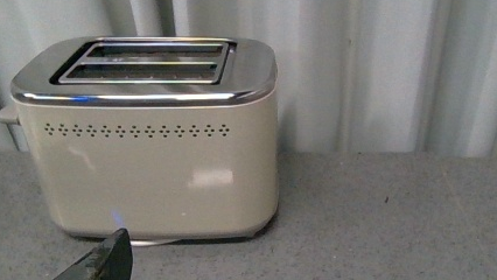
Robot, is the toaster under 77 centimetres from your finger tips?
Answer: Yes.
